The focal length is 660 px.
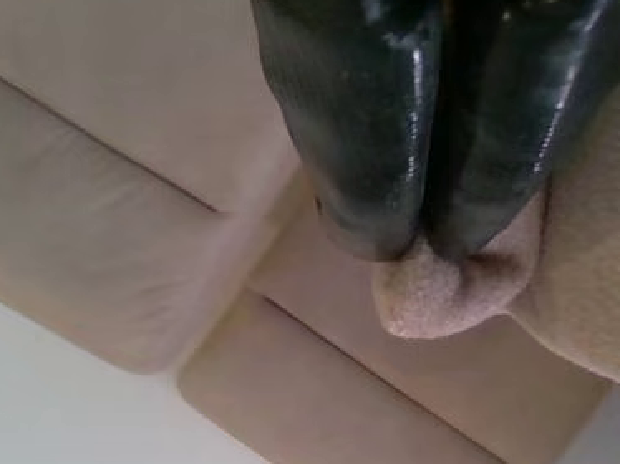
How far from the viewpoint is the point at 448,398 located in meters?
0.897

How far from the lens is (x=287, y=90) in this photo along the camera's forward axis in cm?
6.8

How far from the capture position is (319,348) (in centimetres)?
92.2

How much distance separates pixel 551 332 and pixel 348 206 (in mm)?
49

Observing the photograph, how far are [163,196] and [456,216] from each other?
0.687 metres

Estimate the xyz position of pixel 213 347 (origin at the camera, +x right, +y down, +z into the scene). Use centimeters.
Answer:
(-13.6, 16.2, 93.0)

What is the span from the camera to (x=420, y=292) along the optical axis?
0.100 metres

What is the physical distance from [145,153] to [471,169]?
2.302 feet

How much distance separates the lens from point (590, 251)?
0.099 meters

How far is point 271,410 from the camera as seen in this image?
2.985ft

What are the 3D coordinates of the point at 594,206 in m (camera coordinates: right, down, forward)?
(0.042, -0.004, 0.096)

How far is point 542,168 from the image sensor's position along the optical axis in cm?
8.3

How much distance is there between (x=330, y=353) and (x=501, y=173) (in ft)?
2.814

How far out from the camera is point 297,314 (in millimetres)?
931

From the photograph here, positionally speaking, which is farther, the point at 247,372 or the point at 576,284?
the point at 247,372

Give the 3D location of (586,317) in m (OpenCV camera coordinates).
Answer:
(0.045, 0.014, 0.104)

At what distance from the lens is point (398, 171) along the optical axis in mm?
74

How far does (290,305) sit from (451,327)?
0.832 meters

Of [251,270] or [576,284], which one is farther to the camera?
[251,270]
